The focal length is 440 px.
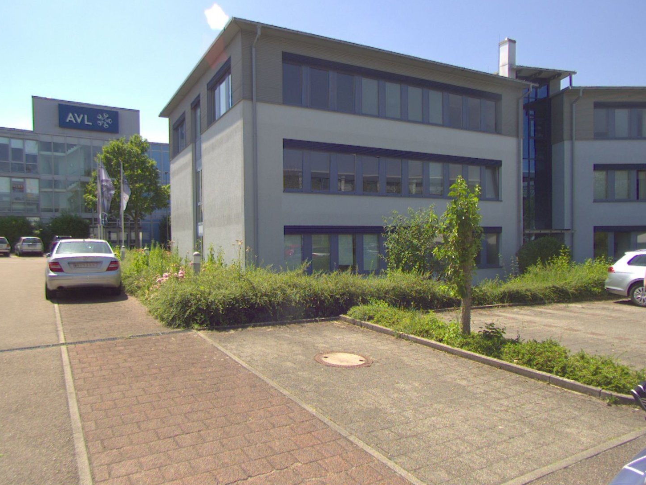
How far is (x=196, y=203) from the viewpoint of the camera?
22.5 meters

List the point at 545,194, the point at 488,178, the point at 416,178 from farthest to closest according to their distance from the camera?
the point at 545,194 > the point at 488,178 > the point at 416,178

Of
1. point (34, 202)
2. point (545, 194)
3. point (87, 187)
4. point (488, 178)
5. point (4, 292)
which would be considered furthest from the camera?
point (34, 202)

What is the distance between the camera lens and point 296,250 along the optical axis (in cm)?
1725

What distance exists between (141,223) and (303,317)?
43.1 metres

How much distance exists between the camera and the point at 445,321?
8.55 metres

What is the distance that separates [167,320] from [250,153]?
32.0 feet

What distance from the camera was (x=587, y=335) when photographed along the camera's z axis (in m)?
7.80

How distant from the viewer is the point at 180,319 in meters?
7.18

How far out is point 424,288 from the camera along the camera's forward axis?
33.0 feet

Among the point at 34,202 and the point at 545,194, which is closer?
the point at 545,194

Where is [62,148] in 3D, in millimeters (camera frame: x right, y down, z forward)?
(-27024, -9388, 43812)

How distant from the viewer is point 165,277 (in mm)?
9129

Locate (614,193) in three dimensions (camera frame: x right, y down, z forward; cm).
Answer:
(1545, -251, 2512)

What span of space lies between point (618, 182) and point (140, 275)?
2511 cm

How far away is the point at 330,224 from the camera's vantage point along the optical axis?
17.8 m

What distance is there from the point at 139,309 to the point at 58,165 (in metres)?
43.1

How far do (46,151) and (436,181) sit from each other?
128 ft

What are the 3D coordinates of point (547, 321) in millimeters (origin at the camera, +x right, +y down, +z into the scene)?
(4375, 1484, 9076)

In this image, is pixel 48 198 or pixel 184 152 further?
pixel 48 198

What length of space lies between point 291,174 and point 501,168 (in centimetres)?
1180

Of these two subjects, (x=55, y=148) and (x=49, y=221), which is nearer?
(x=49, y=221)

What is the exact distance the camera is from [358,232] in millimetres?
18693
